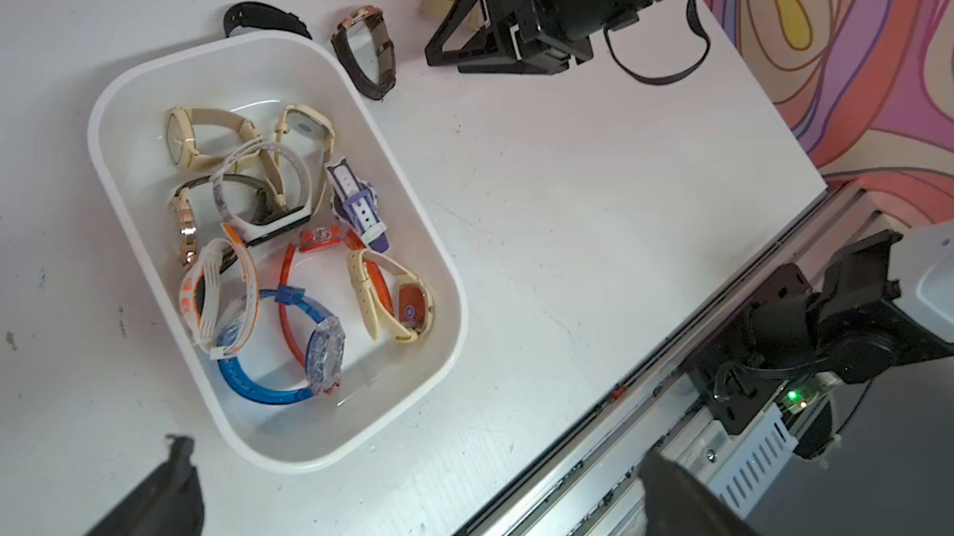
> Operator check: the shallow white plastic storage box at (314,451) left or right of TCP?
Left
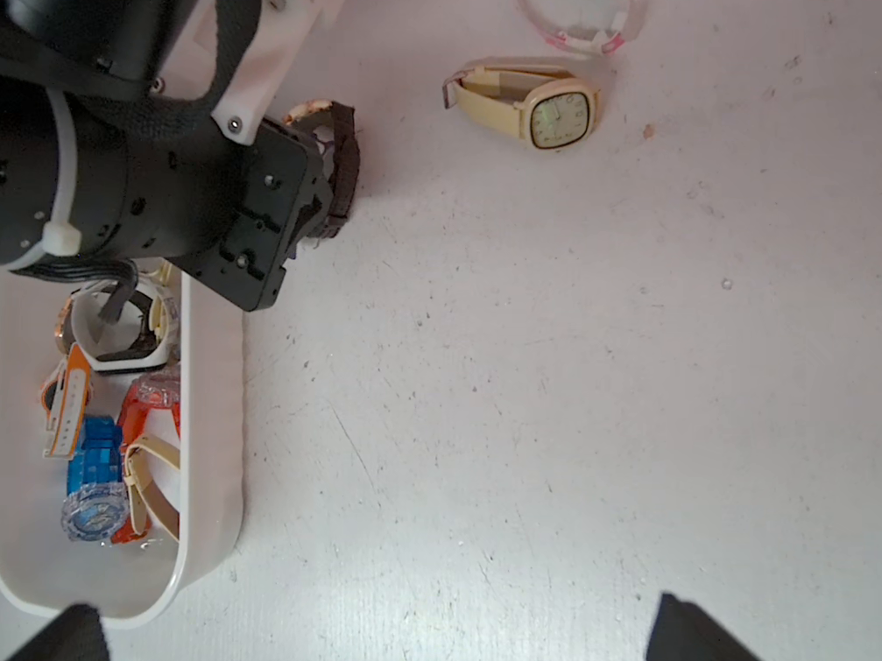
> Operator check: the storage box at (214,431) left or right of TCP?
Left
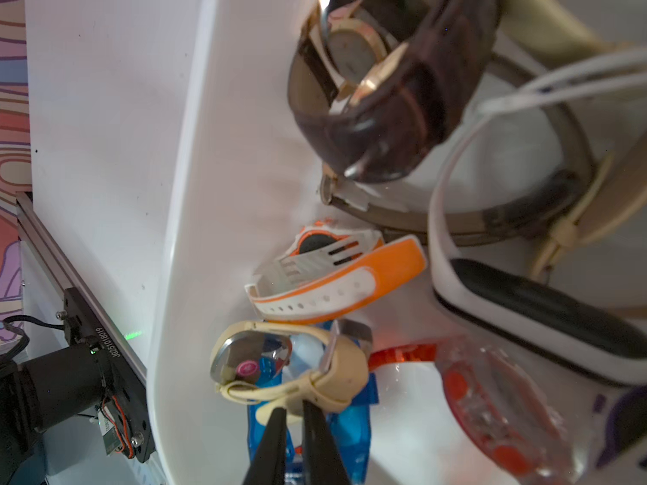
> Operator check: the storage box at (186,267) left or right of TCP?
Left
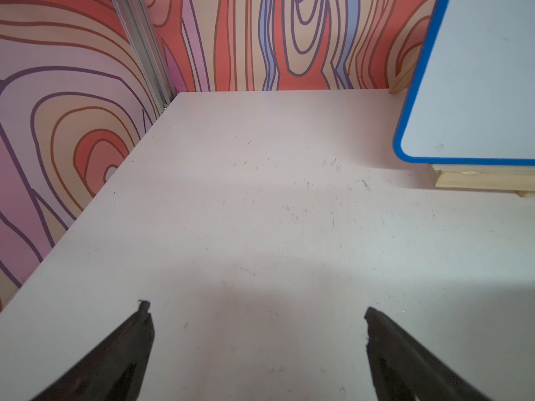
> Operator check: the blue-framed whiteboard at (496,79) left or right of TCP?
Right
